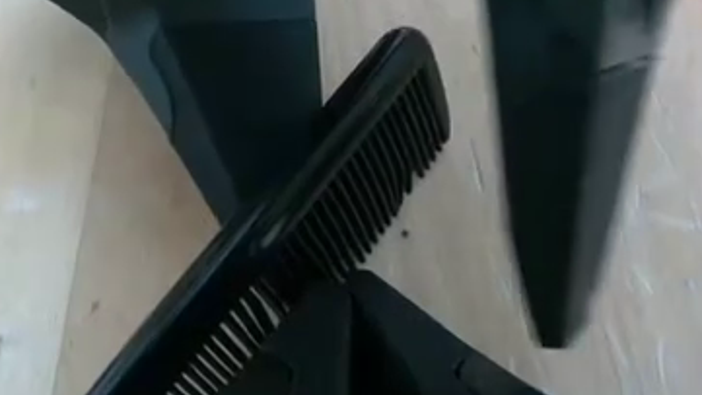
The spot at (195, 22) lies at roughly 8.5 centimeters from the camera.
Looking through the camera, the spot at (234, 6) is about 8.9 centimeters away.
Looking through the camera, the spot at (391, 390) is about 7.8 centimeters away.
The spot at (261, 353) is at a depth of 7.6 centimeters.
The image puts the spot at (315, 386) at a depth of 6.7 centimeters.
The Euclidean distance from the spot at (261, 353) to the spot at (317, 325) measures 1.0 centimeters.
By my estimate, the spot at (317, 325) is 8.3 centimeters from the camera.
